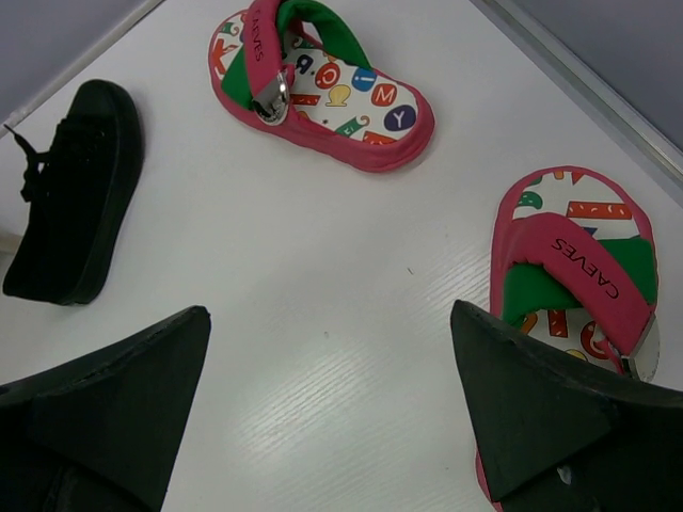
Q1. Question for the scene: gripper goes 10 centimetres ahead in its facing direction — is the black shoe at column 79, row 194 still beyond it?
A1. yep

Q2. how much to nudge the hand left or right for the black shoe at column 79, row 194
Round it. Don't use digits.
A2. left: twenty-six centimetres

